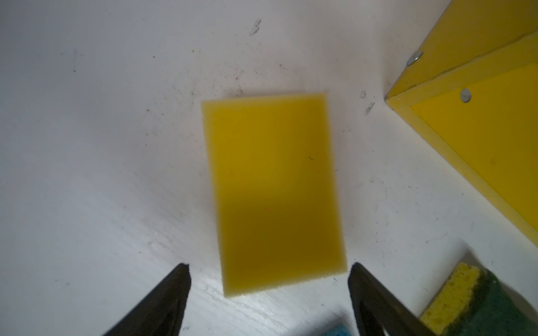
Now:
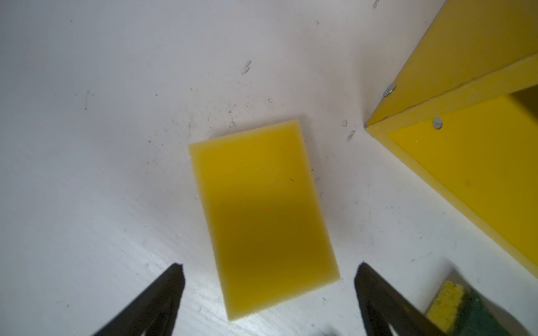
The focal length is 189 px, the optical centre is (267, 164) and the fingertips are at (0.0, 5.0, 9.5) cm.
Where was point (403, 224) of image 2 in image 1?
[420, 204]
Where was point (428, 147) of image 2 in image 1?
[453, 122]
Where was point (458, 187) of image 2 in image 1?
[482, 166]
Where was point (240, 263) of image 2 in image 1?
[246, 245]
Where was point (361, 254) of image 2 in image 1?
[375, 235]
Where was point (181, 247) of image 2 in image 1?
[185, 225]
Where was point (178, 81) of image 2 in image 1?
[178, 41]
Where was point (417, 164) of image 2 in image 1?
[440, 141]
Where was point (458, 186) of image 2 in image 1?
[481, 166]
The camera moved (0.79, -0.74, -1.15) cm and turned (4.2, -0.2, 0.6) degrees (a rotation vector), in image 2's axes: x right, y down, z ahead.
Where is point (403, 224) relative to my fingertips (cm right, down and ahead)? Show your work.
Same point in image 1: (420, 204)
Lens distortion: small
Without the rotation = (420, 204) rotated by (-4.2, 0.2, -0.6) degrees = (424, 217)
Parallax in x = 424 - 403 = 21 px
Pixels from centre = 424 - 267 = 157 px
Depth = (focal length * move right - pixels from centre * move ahead) / parallax = (189 * 0.79 - 157 * (-1.15)) / 21 = (149.31 - (-180.55)) / 21 = 329.86 / 21 = 15.7 cm
Right of the camera: about 11.3 cm
Down from the camera: about 4.7 cm
Offset = (right, down, depth) - fingertips = (11.3, 4.7, 15.7) - (0.0, 5.0, 9.5) = (11.3, -0.3, 6.2) cm
Between the fingers? no
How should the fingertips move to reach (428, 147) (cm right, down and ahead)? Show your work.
Same point in image 1: (453, 122)
Lens distortion: small
Without the rotation = (453, 122) rotated by (-4.2, 0.2, -0.6) degrees = (451, 134)
Parallax in x = 451 - 428 = 23 px
Pixels from centre = 451 - 267 = 184 px
Depth = (focal length * move right - pixels from centre * move ahead) / parallax = (189 * 0.79 - 184 * (-1.15)) / 23 = (149.31 - (-211.6)) / 23 = 360.91 / 23 = 15.7 cm
Right of the camera = (x - centre x) * depth / focal length = (428 - 267) * 15.7 / 189 = 13.4 cm
Down from the camera = (y - centre y) * depth / focal length = (147 - 164) * 15.7 / 189 = -1.4 cm
Offset = (right, down, depth) - fingertips = (13.4, -1.4, 15.7) - (0.0, 5.0, 9.5) = (13.4, -6.4, 6.2) cm
Between the fingers? no
